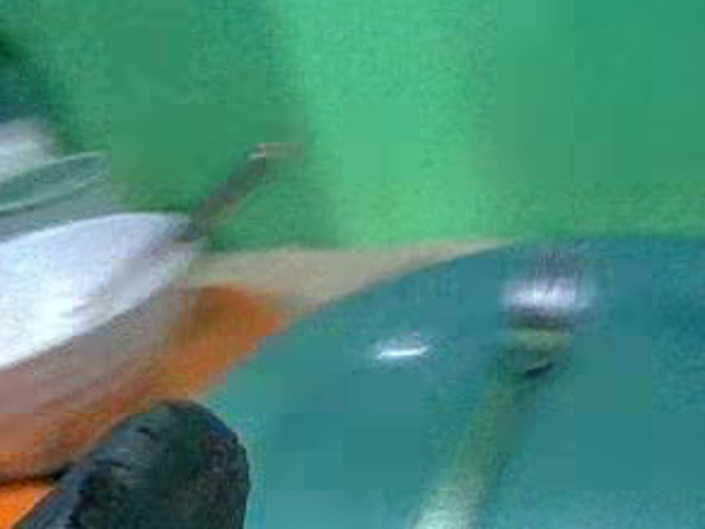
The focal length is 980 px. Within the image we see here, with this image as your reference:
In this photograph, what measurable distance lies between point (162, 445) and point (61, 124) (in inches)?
22.12

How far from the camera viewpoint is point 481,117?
470 mm

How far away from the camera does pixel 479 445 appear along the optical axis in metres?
0.31

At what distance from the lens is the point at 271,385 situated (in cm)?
34.8

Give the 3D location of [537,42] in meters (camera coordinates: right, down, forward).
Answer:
(0.083, -0.098, 0.440)

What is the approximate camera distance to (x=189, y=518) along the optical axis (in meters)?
0.09

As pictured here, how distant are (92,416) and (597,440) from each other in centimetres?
17.9

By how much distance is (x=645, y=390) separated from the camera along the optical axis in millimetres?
309

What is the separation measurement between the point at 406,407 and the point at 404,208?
0.631 feet

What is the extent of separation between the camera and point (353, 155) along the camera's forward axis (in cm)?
52.0

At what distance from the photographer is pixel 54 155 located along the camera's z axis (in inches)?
24.08

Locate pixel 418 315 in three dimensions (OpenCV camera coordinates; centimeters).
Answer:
(2.6, 2.0, 37.5)

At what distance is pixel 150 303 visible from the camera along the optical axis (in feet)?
1.17

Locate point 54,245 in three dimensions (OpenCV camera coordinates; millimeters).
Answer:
(-131, -7, 465)

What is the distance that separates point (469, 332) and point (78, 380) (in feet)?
0.45

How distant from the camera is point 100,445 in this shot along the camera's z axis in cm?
8.7
